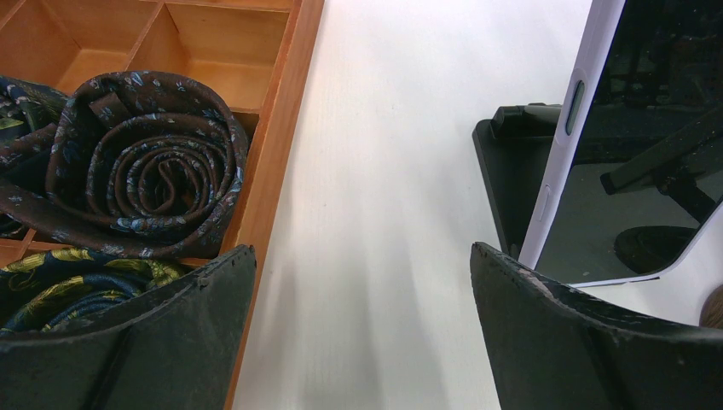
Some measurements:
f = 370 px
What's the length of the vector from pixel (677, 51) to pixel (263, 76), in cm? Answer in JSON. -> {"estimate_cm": 23.4}
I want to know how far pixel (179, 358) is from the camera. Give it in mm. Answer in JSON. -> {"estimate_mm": 87}
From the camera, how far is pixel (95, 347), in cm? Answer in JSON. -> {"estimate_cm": 6.1}
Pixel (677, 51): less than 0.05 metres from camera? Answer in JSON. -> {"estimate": false}
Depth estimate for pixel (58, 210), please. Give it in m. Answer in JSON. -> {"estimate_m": 0.132}
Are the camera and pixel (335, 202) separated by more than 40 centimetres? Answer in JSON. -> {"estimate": false}
